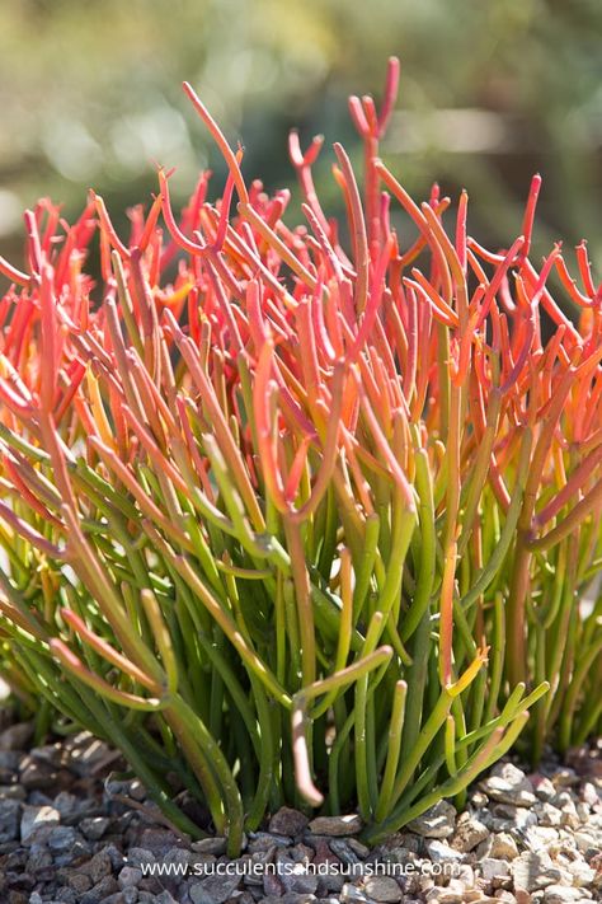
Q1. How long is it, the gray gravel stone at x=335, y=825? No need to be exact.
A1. 0.03m

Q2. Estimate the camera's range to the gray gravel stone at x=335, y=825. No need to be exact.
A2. 0.93m

